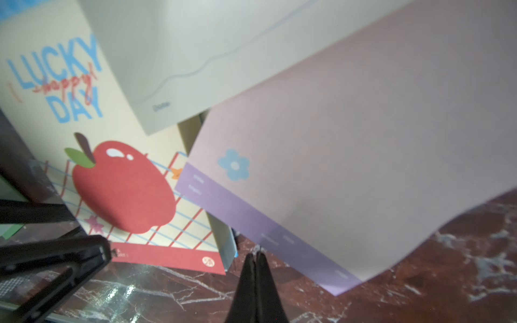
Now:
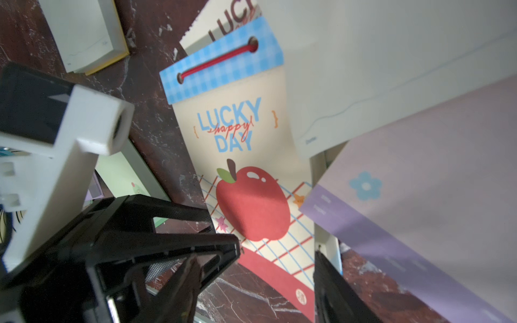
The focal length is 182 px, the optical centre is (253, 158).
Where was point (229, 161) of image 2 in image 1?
[77, 135]
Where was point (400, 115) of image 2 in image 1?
[253, 79]
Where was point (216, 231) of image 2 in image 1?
[88, 231]
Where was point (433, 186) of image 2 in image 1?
[290, 161]
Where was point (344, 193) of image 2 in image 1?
[216, 174]
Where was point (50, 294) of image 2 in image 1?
out of view
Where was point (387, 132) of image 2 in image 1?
[245, 100]
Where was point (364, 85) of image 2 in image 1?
[213, 37]
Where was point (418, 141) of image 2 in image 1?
[273, 111]
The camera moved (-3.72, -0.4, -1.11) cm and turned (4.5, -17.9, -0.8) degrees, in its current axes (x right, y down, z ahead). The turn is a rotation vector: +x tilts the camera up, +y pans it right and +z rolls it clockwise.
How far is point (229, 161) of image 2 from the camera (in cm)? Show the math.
In image 1: (77, 135)
Lens distortion: small
With the camera's turn undone = (77, 135) rotated by (-4.5, 17.9, 0.8) degrees = (165, 151)
Parallax in x = 165 - 229 = -64 px
Pixels from centre = 165 - 253 = -88 px
Depth = (focal length * move right - pixels from centre * move ahead) / parallax = (182 * (-3.72) - (-88) * (-1.11)) / (-64) = (-677.04 - 97.68) / (-64) = -774.72 / (-64) = 12.1 cm
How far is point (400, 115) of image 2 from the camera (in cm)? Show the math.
In image 1: (253, 79)
Lens distortion: small, but non-square pixels can throw off triangulation
Depth ≈ 6.9 cm
